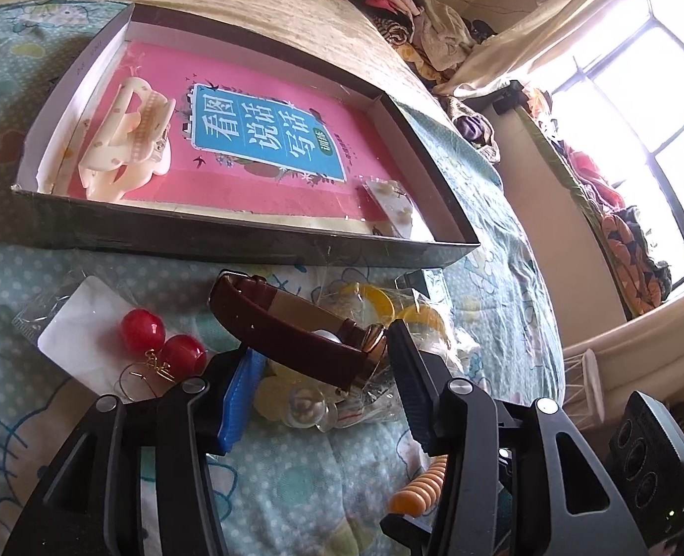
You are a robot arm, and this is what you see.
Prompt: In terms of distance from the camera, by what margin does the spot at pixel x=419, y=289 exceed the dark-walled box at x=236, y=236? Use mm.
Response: Roughly 88 mm.

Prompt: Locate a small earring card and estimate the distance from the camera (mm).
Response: x=393, y=204, 230 mm

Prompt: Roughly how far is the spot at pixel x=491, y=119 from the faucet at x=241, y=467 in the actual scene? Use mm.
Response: I don't see a faucet.

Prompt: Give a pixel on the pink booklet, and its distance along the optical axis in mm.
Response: x=266, y=132, 193 mm

